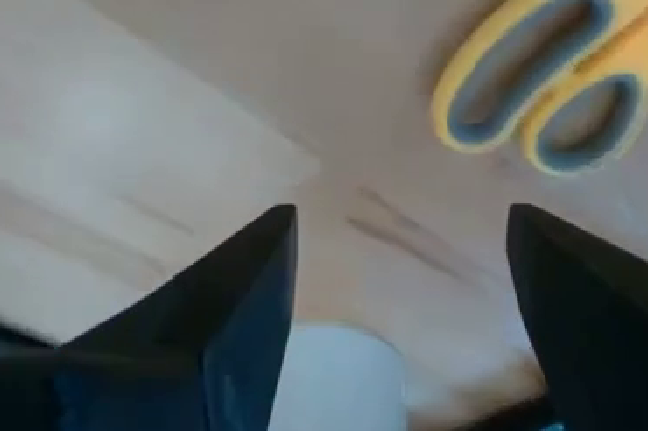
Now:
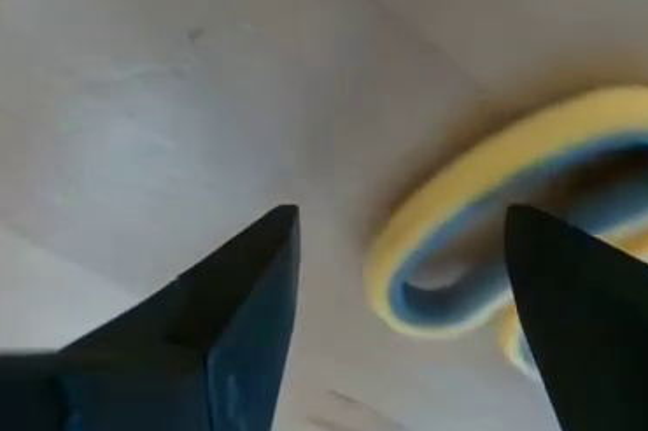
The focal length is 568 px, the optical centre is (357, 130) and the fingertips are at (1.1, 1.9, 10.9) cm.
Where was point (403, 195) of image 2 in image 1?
[452, 50]
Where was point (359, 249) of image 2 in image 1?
[424, 93]
